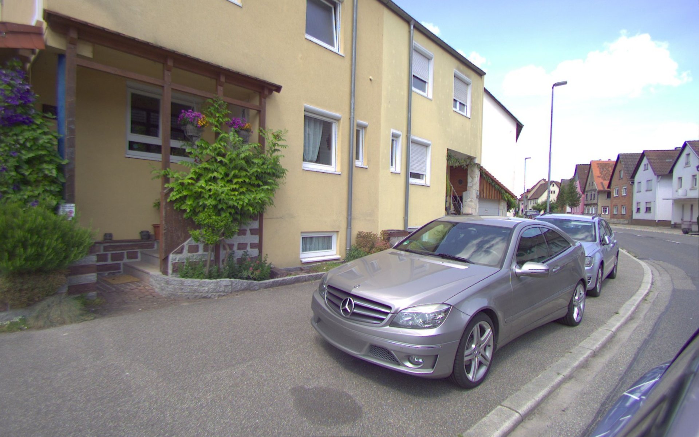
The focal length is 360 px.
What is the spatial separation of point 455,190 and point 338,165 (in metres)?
8.60

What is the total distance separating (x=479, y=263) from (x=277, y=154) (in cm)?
368

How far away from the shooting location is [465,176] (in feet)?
50.6

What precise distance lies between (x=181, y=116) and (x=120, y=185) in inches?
74.7

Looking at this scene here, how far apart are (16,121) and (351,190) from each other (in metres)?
6.06

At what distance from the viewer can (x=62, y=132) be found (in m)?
5.75

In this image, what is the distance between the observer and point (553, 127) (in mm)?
19375

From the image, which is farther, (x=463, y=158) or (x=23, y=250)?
(x=463, y=158)

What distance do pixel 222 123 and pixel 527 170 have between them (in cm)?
4680

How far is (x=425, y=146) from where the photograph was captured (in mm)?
11775

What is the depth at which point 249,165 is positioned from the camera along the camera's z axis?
6325 mm

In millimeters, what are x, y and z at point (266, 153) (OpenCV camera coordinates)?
(-1417, -1067, 6551)

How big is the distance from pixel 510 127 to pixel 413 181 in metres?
16.0

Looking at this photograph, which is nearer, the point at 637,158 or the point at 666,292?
the point at 666,292

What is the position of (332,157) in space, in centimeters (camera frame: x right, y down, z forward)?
(-29, -132, 867)

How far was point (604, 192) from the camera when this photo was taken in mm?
66963

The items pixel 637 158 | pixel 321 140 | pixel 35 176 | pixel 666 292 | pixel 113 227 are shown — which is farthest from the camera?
pixel 637 158

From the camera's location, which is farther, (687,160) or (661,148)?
(661,148)

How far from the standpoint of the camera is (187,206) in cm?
561

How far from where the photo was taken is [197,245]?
593 cm

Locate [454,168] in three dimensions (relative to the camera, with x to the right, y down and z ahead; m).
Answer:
(4.76, -1.90, 15.75)

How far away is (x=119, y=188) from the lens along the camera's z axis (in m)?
6.51

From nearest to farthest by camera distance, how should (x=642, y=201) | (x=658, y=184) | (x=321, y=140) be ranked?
(x=321, y=140) → (x=658, y=184) → (x=642, y=201)
